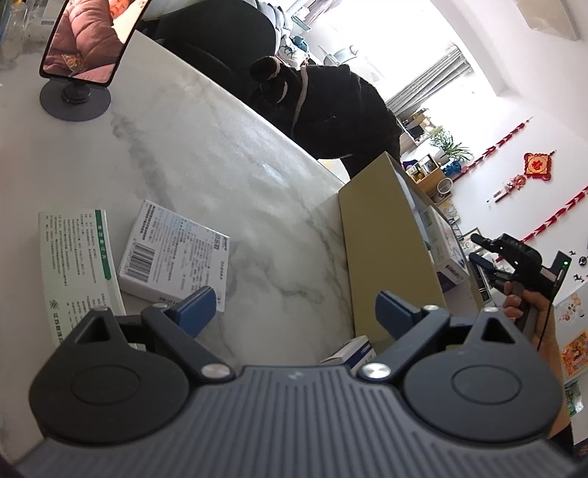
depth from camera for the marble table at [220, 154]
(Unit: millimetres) 311
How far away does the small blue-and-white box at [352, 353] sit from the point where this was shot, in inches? 9.1
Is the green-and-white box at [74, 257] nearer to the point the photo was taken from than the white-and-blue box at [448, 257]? Yes
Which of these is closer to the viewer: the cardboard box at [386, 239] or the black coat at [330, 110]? cardboard box
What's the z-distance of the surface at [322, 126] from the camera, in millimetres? 905
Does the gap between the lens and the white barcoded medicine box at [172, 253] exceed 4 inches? Yes
